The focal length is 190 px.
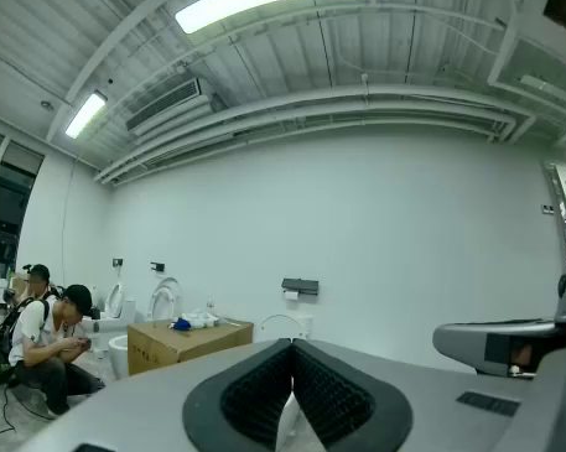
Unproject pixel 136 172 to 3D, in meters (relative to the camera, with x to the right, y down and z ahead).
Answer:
(-2.566, -0.992, 2.816)

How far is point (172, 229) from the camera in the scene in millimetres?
2143

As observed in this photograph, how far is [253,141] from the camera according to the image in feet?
6.490

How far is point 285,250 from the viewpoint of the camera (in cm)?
157.8

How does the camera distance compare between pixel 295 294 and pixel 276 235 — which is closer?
pixel 295 294

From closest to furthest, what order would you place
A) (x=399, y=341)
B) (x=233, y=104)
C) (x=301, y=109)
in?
(x=399, y=341), (x=301, y=109), (x=233, y=104)

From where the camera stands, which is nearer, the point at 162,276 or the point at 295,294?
the point at 295,294

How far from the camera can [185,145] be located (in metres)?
2.116

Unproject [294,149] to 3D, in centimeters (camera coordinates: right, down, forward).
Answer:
(11.0, -78.2, 184.9)

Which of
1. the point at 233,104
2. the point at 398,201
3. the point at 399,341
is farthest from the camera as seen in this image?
the point at 233,104

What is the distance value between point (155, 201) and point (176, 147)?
859 millimetres

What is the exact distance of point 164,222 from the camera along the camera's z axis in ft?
7.377

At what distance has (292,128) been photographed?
1833 millimetres

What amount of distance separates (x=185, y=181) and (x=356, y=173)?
205.4cm

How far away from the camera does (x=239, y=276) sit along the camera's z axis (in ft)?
5.442

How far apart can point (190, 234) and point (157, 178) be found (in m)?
1.337

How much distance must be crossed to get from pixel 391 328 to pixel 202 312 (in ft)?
5.015

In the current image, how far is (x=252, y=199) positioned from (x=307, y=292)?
102.5 cm

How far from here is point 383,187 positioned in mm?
1447

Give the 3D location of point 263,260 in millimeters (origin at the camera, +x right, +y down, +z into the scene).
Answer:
(-176, 305, 1622)

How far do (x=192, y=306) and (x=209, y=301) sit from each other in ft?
1.239

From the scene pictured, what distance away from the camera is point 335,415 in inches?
2.26

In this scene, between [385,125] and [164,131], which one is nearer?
[385,125]
